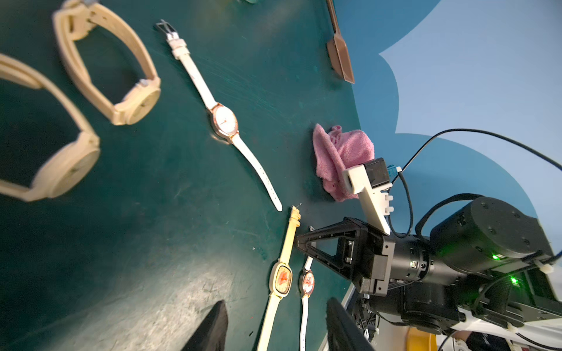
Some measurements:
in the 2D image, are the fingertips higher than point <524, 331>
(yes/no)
Yes
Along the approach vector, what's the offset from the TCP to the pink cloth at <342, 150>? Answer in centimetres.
28.4 cm
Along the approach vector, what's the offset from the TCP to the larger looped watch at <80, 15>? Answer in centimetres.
8.3 cm
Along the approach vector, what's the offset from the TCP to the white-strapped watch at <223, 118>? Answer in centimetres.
14.0 cm
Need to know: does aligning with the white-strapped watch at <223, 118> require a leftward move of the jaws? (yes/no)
Yes
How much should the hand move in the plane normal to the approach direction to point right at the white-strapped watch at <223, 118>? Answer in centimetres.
Left: 5.3 cm, up: 6.0 cm
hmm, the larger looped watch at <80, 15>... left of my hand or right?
Left
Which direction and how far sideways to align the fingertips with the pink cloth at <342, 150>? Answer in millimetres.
Right: 118 mm
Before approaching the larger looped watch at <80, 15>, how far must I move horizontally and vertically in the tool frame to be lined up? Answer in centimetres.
Left: 11.3 cm, up: 12.2 cm
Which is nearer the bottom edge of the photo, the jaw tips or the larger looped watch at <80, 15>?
The jaw tips
